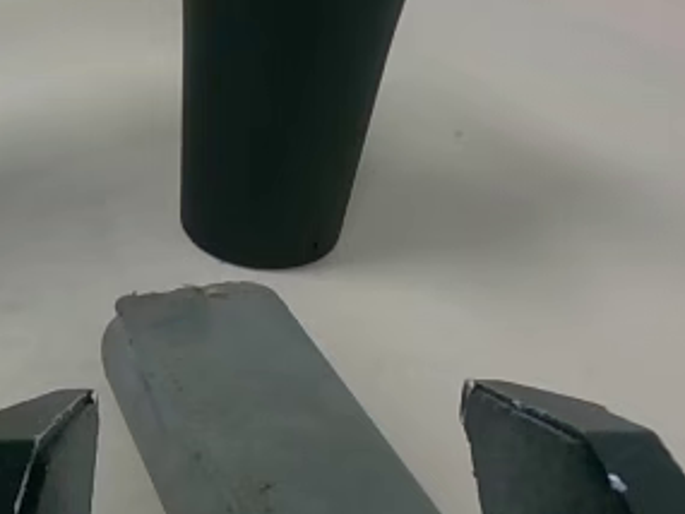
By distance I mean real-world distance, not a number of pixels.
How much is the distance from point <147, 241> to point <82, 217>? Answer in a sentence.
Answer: Point <147, 241> and point <82, 217> sit about 2.8 cm from each other.
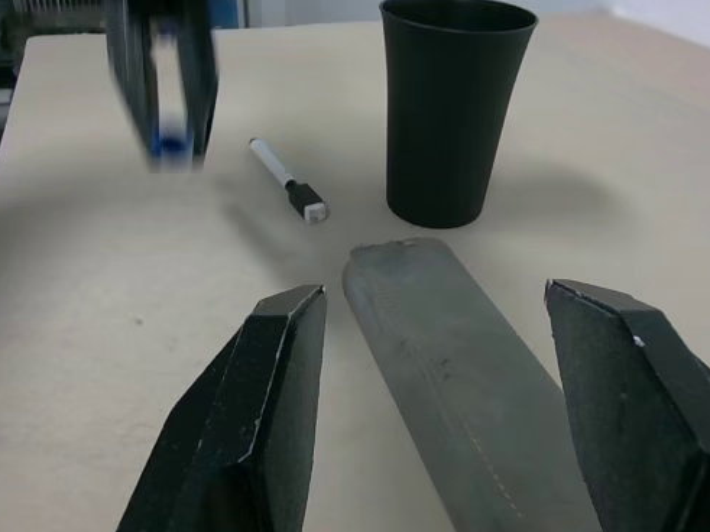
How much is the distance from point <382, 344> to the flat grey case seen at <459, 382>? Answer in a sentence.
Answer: Point <382, 344> and the flat grey case seen at <459, 382> sit about 3.9 cm from each other.
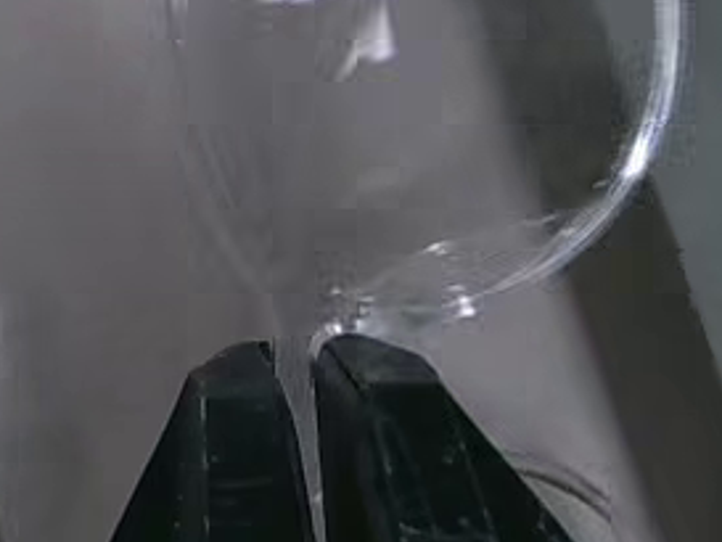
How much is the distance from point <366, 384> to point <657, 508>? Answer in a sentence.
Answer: Point <366, 384> and point <657, 508> sit about 7.4 cm from each other.
